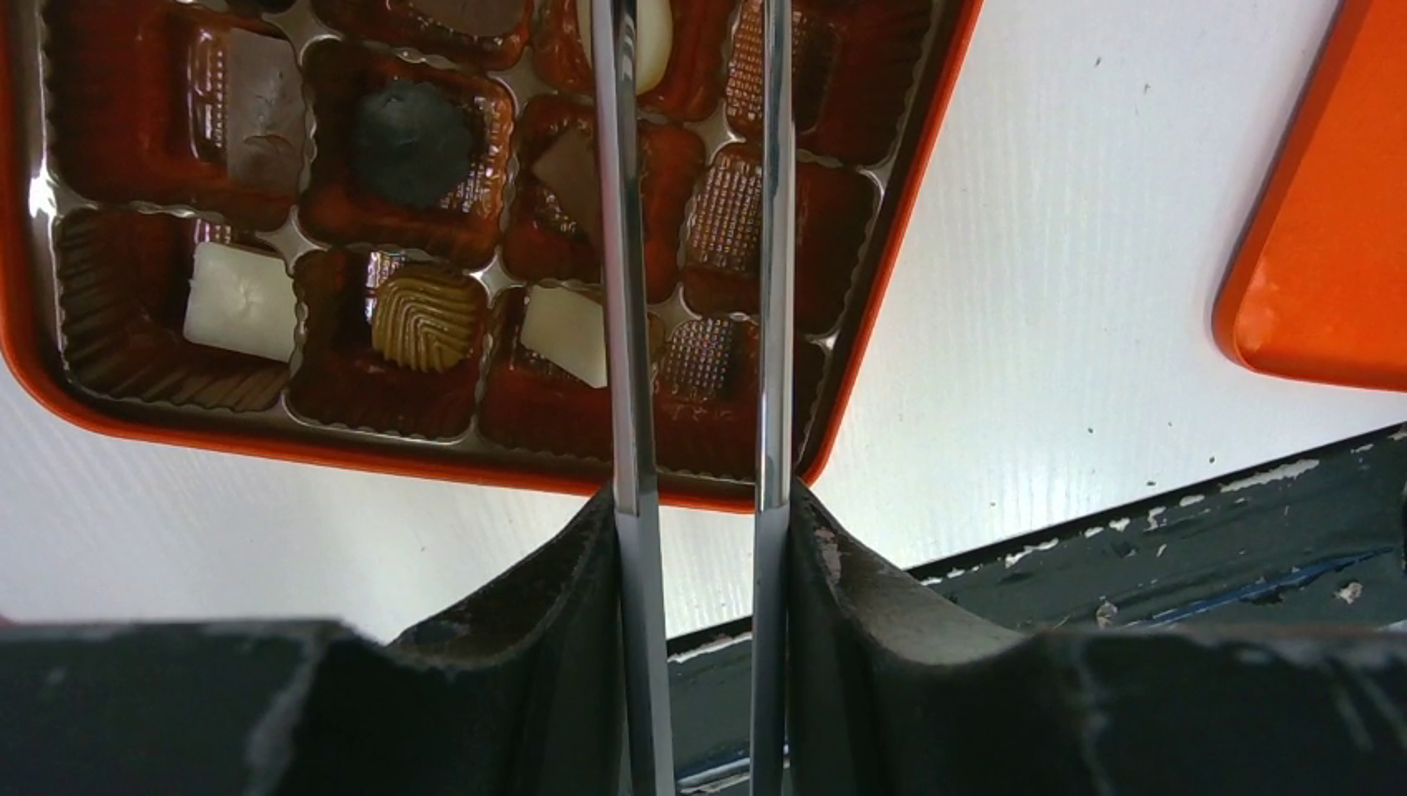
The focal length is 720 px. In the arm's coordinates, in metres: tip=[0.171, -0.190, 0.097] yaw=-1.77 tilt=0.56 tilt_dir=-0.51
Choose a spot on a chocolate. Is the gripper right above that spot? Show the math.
Chocolate: at (422, 319)
Going straight down, the gripper lands at: (670, 407)
Error right in the picture ≈ -0.063 m
Error up in the picture ≈ 0.025 m
Picture right, in the arm's axes = (cos(yaw), sin(yaw)) = (cos(-1.77), sin(-1.77)) = (-0.198, -0.980)
Picture up, in the arm's axes = (-sin(yaw), cos(yaw)) = (0.980, -0.198)
Move = error right * picture right + error up * picture up = -0.063 * (-0.198, -0.980) + 0.025 * (0.980, -0.198) = (0.037, 0.057) m
Goal = tip + move = (0.171, -0.190) + (0.037, 0.057) = (0.208, -0.133) m
Distance to move = sqrt(0.037^2 + 0.057^2) = 0.068 m
Lined up (within 0.02 m)? 0.068 >= 0.02, so no
